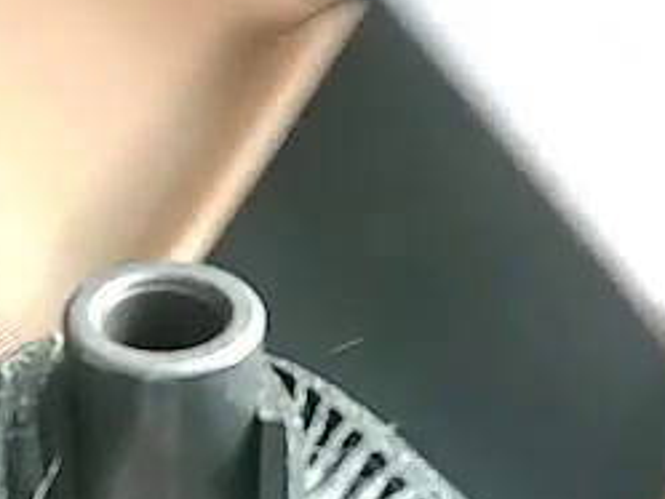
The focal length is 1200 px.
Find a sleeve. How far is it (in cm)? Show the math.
Position in the image: (166, 497)
Opposite edges: (65, 456), (260, 456)
Size in the image = 260 − 65 = 195 px
True size ≈ 2.0 cm
Distance from the camera = focal length × true size ÷ size in the image = 1200 × 2.0 ÷ 195 = 12.3 cm
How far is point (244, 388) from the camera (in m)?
0.120
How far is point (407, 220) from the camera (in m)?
0.415
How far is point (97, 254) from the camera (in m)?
0.354
